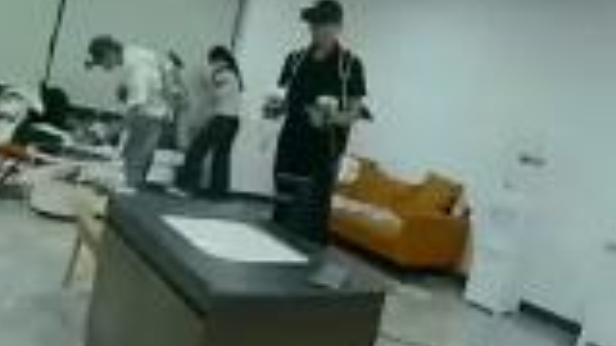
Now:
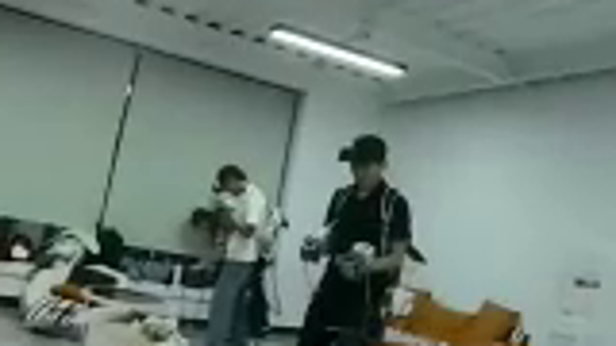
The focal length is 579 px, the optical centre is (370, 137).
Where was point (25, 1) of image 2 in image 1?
out of view
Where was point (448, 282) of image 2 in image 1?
[394, 152]
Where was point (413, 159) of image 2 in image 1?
[368, 26]
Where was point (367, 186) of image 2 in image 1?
[324, 47]
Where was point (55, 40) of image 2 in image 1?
out of view
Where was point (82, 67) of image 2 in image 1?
out of view
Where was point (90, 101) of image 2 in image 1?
out of view
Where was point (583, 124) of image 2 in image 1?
[541, 4]
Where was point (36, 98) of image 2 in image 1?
out of view
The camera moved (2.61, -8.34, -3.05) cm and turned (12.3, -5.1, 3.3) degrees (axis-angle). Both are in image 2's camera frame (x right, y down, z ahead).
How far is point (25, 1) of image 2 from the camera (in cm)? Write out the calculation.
Match in image 1: out of view, so can't triangulate
Depth by eye ≈ 472.5 cm
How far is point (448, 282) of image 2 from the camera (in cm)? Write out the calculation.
Match in image 1: (394, 152)
Lens distortion: small
With the camera's turn undone = (394, 152) rotated by (-12.3, 5.1, -3.3) degrees = (452, 277)
Shift in y = 277 − 282 = -5 px, too small to triangulate
Depth by eye ≈ 505.1 cm
